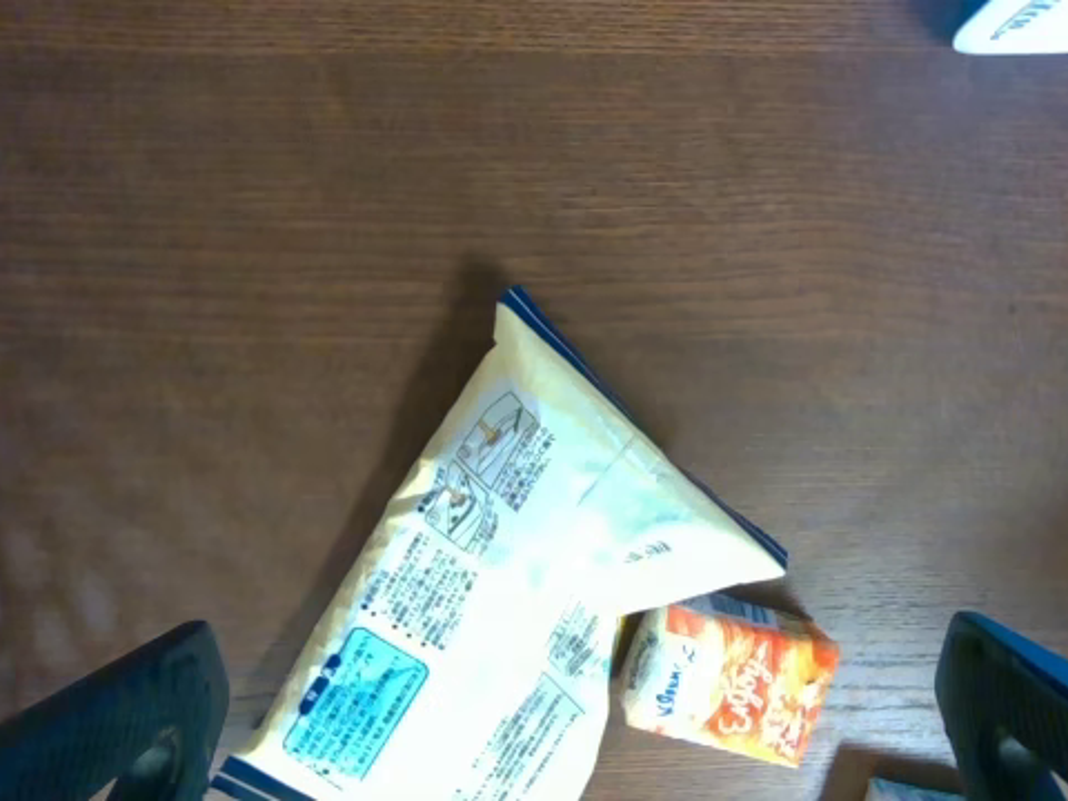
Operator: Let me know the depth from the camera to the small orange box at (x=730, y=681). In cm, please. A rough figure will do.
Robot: Somewhere near 28 cm.
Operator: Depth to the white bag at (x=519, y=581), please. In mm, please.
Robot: Approximately 259 mm.
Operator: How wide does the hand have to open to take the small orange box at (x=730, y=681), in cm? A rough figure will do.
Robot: I'd say 8 cm.
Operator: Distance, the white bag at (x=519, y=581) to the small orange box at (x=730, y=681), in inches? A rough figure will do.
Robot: Close to 4 in.
